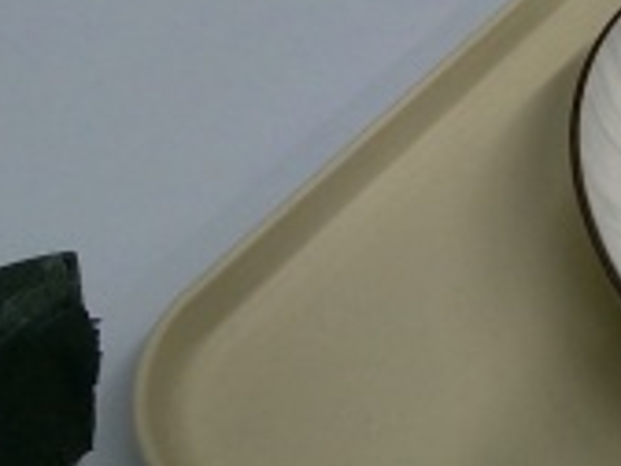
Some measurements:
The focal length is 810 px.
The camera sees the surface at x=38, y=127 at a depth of 24.4 cm.
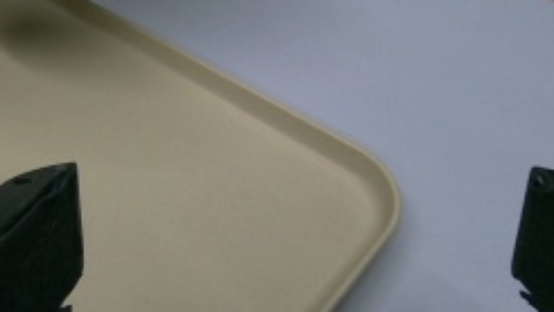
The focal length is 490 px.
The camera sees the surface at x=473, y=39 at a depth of 33.1 cm.
